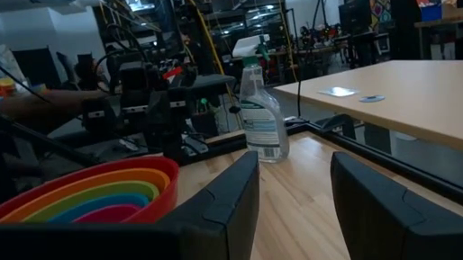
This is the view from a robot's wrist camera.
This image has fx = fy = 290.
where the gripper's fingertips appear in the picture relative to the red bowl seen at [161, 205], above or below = above
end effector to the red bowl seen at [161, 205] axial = 19.7 centimetres
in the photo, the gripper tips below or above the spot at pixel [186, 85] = below
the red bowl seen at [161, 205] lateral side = left
